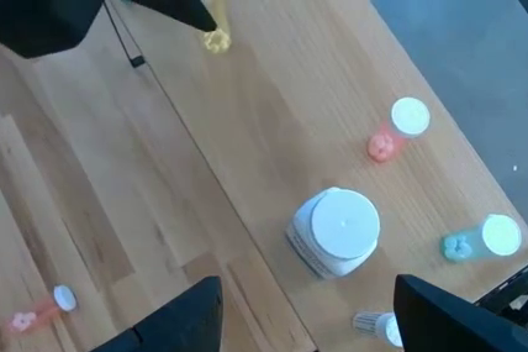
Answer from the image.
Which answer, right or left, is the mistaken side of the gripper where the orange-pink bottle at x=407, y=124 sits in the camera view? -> Left
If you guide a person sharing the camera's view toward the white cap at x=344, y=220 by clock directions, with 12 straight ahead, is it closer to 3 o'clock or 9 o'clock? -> 3 o'clock
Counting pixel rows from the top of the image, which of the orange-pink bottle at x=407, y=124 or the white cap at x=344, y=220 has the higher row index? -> The white cap
